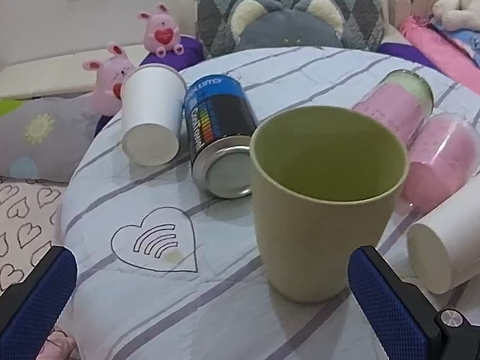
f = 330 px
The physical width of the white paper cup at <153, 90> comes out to 5.7 cm.
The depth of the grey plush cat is 95.1 cm.
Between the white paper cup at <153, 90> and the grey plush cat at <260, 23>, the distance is 75.5 cm.
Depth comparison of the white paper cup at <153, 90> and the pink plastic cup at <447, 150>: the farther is the white paper cup.
